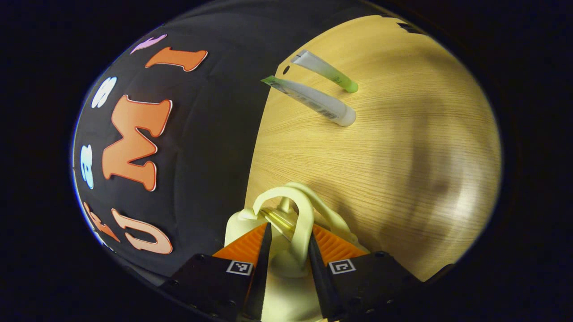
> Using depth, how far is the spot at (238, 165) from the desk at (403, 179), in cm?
59.0 centimeters.
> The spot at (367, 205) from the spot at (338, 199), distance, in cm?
5.7 centimeters.
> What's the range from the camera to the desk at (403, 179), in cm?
14.2 centimeters.
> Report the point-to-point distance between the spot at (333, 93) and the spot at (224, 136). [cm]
45.5 centimeters.
